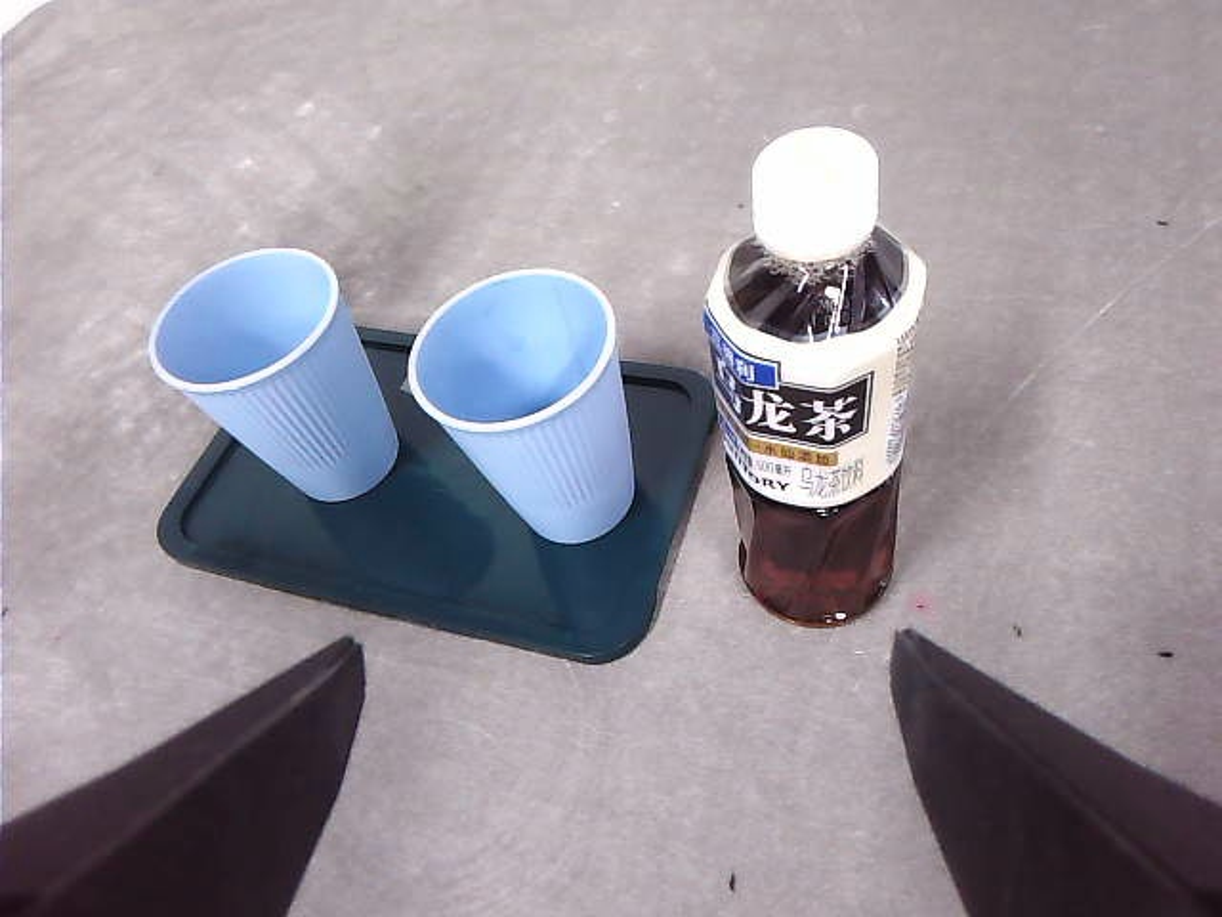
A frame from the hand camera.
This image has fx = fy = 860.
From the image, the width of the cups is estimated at 7.9 cm.
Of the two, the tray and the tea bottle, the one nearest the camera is the tea bottle.
